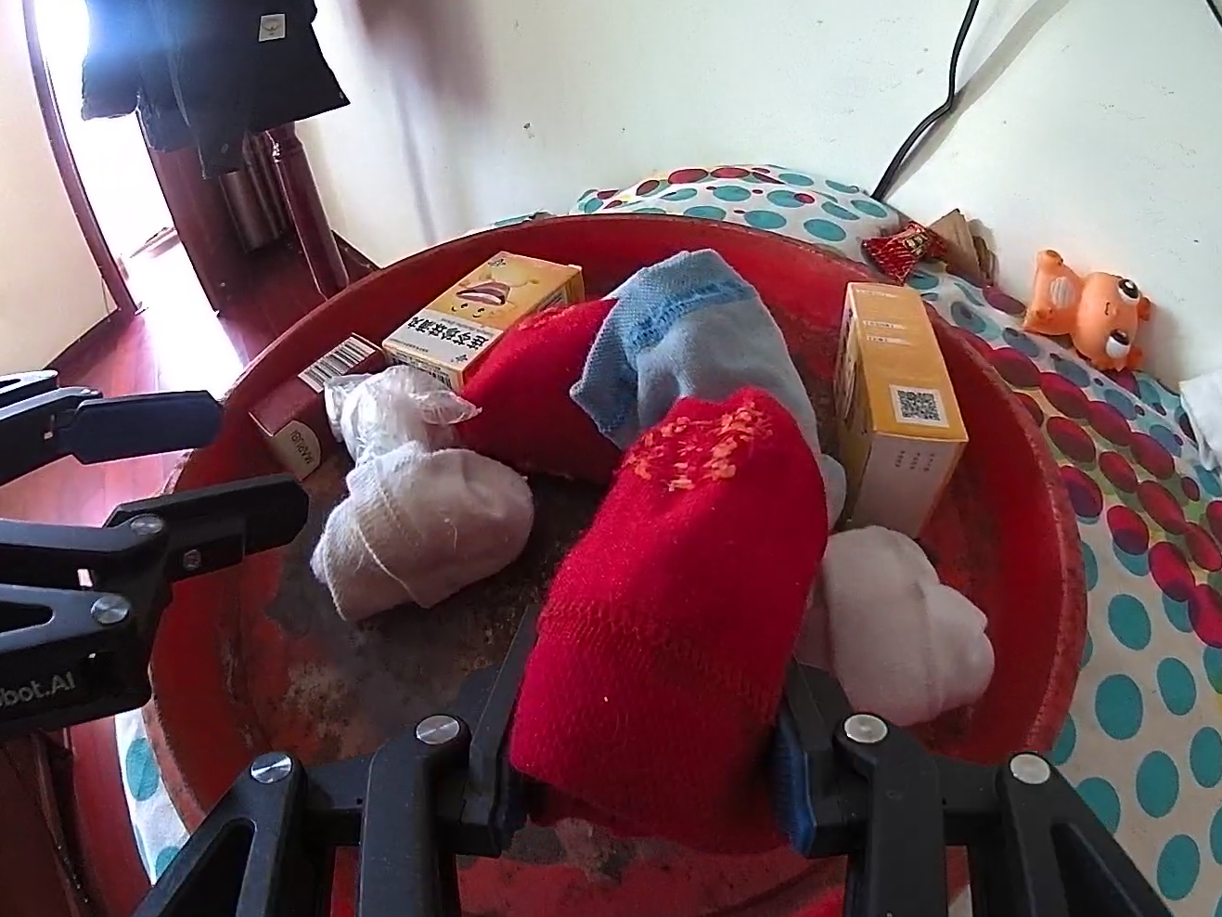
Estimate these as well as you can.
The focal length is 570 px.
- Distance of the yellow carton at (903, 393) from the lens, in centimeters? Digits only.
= 16.3
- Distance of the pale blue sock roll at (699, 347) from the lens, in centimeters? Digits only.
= 14.1
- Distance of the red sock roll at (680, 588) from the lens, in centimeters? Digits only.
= 8.3
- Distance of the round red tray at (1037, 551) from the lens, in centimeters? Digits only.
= 14.9
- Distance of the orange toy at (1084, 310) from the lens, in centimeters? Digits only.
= 23.8
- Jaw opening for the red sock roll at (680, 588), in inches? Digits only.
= 1.7
